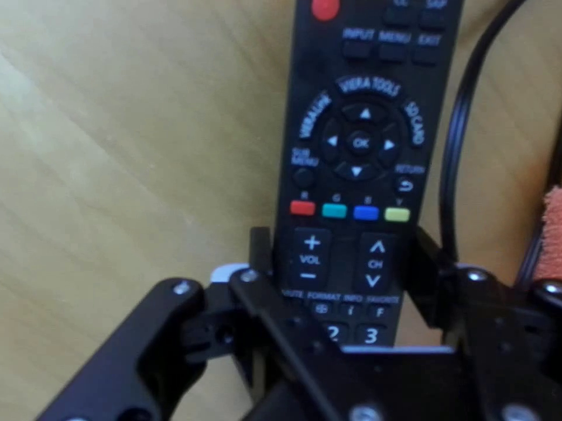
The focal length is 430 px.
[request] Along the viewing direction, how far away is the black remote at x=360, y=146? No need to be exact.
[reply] 0.14 m.
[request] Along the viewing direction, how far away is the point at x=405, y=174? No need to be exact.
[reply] 0.15 m.
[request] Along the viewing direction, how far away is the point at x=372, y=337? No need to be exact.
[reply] 0.16 m.
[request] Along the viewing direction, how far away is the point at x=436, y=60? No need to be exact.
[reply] 0.14 m.
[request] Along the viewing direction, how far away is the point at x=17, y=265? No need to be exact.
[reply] 0.18 m.
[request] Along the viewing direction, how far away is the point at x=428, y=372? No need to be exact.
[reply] 0.09 m.
